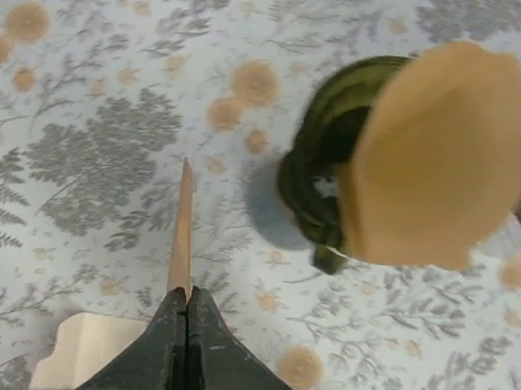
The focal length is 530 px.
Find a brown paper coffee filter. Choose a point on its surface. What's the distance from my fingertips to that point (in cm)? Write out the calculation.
Where the fingertips would meet: at (187, 302), depth ~ 14.9 cm
Brown paper coffee filter: at (437, 172), depth ~ 24.0 cm
Forward = object depth - fingertip depth = 24.0 - 14.9 = 9.1 cm
Right of the fingertips ~ 11.4 cm
Down from the fingertips ~ -4.8 cm
Distance = sqrt(forward**2 + right**2 + down**2) = sqrt(9.1**2 + 11.4**2 + (-4.8)**2) = 15.4 cm
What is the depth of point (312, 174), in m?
0.26
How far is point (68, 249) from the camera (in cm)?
46.7
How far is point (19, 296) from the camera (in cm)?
46.0
